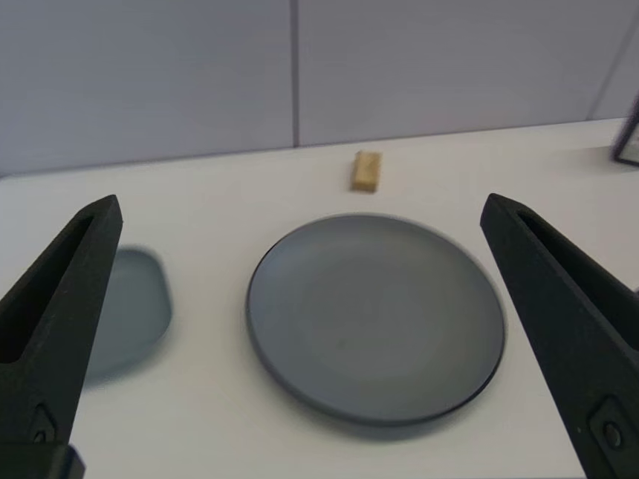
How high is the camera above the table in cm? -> about 37.1 cm
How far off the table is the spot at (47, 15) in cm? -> about 19.5 cm
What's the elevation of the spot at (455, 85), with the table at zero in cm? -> about 6.8 cm
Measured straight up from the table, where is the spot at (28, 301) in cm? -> about 30.4 cm
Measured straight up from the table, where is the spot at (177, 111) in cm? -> about 6.9 cm
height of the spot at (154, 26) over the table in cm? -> about 17.3 cm
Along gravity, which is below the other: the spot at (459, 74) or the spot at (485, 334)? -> the spot at (485, 334)
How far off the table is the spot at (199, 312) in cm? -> about 0.0 cm
